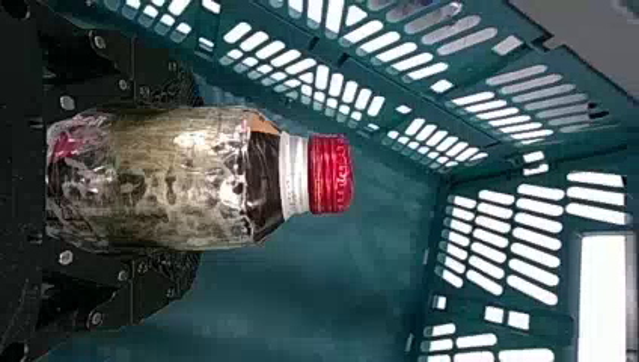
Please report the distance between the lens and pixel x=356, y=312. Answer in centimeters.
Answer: 32.9 cm
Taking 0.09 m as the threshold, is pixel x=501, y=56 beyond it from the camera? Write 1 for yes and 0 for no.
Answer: 1
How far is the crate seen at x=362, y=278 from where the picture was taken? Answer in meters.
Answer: 0.338 m
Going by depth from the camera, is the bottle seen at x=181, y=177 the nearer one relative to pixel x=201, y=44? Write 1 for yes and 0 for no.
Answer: 1
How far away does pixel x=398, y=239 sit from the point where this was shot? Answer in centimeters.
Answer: 36.1 cm
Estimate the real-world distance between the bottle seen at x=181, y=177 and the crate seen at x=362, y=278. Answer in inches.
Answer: 9.8 in
